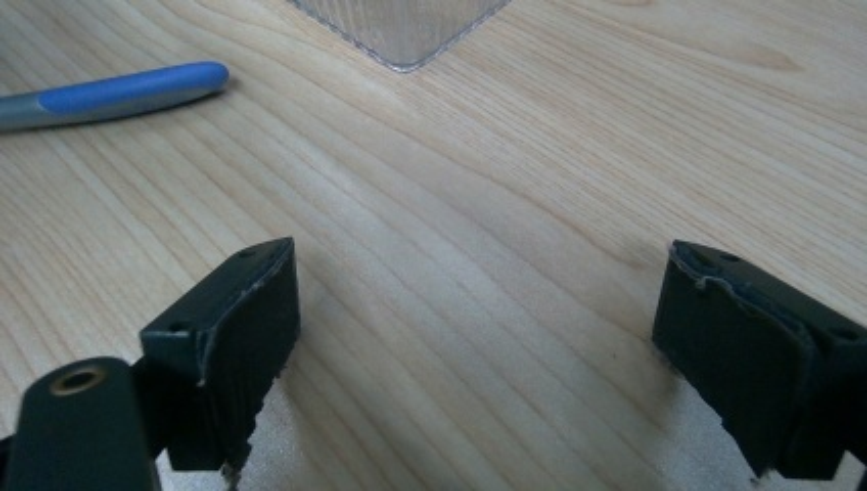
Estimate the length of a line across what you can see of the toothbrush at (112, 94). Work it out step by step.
Real size ≈ 1.0 cm
Edge pixels: (110, 79), (117, 117)
Size in pixels = sqrt((117 - 110)^2 + (117 - 79)^2) = 39 px
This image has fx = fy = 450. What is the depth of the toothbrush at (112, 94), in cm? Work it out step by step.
Depth = focal length * real size / size in pixels = 450 * 1.0 / 39 = 11.5 cm
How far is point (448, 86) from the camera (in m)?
0.136
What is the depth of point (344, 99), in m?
0.134
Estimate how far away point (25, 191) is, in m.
0.119
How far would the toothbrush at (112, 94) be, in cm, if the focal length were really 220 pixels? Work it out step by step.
Depth = focal length * real size / size in pixels = 220 * 1.0 / 39 = 5.6 cm
